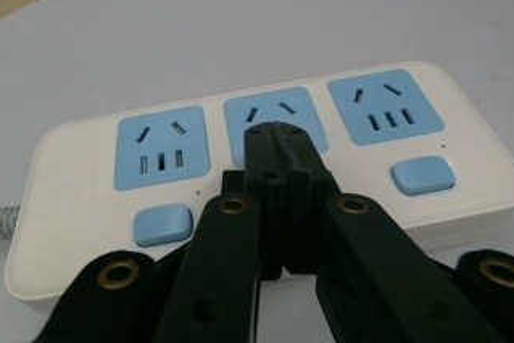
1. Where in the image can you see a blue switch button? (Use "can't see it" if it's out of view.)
(x=422, y=176)
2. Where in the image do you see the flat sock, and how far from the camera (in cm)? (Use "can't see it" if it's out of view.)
can't see it
